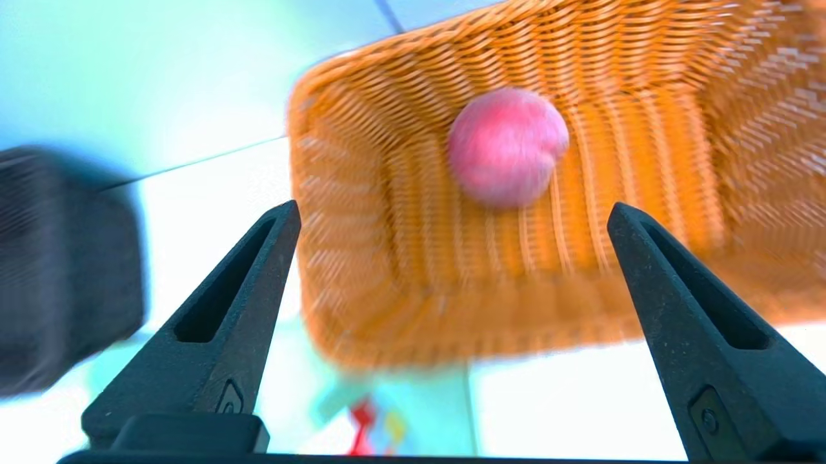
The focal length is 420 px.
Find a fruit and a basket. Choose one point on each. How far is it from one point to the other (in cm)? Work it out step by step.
Fruit: at (508, 147), depth ~ 24.1 cm
Basket: at (362, 257), depth ~ 30.2 cm
Offset across the image ~ 11.3 cm
Depth offset = 30.2 - 24.1 = 6.1 cm
Total distance = sqrt(offset across the image**2 + depth offset**2) = sqrt(11.3**2 + 6.1**2) = 12.8 cm
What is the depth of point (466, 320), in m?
0.251
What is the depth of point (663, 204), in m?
0.271
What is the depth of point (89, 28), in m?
0.241
